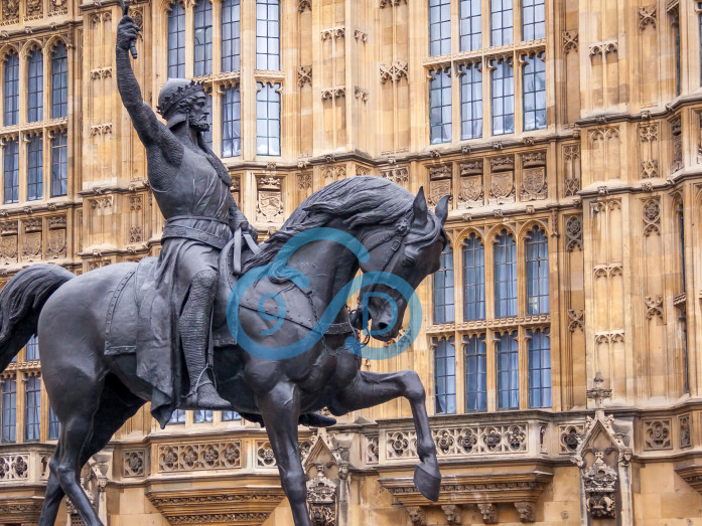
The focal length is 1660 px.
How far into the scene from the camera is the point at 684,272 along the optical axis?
84.6ft

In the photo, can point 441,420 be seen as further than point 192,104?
Yes

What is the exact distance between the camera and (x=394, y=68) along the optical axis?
29805mm

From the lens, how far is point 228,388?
11060mm

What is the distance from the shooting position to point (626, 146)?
26757 mm

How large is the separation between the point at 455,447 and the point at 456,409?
1.19 metres

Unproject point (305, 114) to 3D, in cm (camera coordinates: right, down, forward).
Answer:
(-81, -267, 2983)

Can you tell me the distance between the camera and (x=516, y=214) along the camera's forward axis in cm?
2824

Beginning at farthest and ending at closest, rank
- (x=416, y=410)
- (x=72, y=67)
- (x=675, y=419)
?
(x=72, y=67)
(x=675, y=419)
(x=416, y=410)

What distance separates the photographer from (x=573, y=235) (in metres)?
27.7

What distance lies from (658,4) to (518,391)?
675cm

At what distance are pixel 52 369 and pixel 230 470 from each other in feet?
57.4

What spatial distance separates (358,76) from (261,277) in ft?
62.4

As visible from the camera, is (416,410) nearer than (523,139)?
Yes

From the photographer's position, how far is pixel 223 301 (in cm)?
1093

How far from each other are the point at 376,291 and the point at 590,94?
17246mm

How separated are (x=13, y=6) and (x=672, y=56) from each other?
13969mm

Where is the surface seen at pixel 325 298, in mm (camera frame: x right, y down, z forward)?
(-164, 229, 10825)

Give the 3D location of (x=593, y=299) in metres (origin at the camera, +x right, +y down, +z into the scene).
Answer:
(3.87, 0.58, 26.58)

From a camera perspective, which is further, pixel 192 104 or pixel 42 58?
pixel 42 58

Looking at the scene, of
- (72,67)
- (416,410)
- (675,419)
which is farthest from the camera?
(72,67)

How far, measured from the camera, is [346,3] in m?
29.4

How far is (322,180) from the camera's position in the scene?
95.6ft
